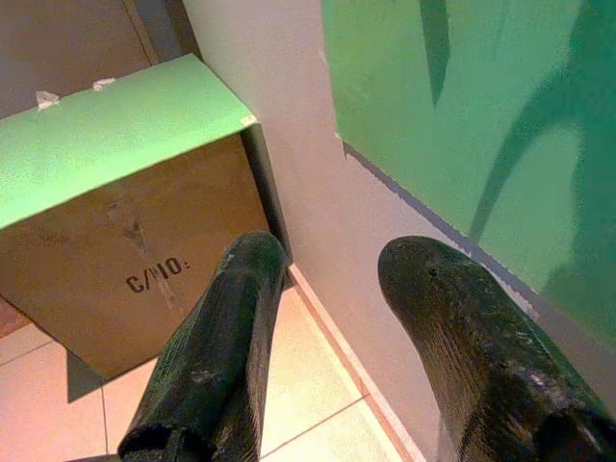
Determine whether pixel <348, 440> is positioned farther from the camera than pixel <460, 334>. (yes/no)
yes
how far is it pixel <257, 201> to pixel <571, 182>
about 677 mm
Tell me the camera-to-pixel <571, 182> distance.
about 156 mm
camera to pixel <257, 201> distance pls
about 799 mm
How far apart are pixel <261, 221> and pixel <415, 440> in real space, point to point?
about 493 mm
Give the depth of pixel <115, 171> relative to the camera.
about 631 mm
